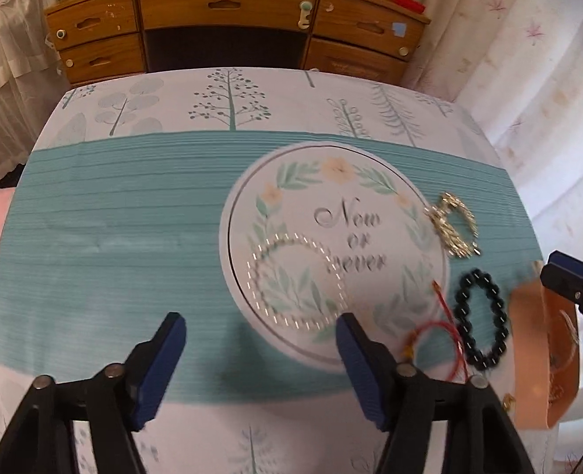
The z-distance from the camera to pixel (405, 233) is 0.228 meters.
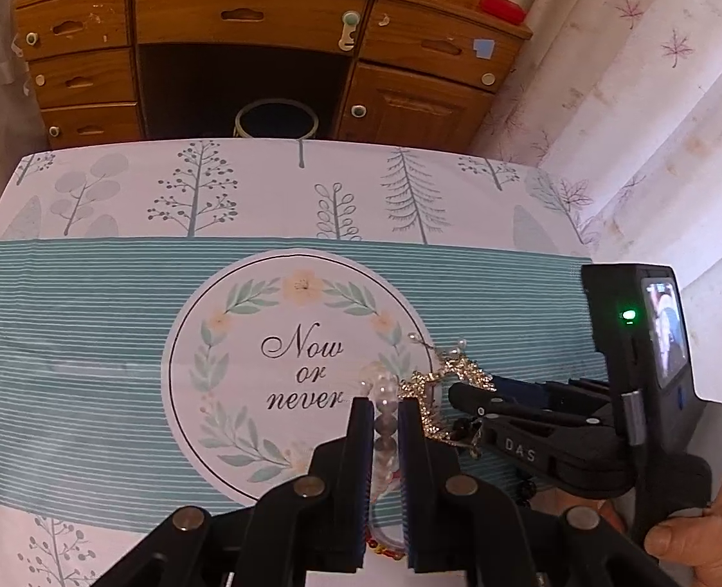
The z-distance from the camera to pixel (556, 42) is 0.604 meters.
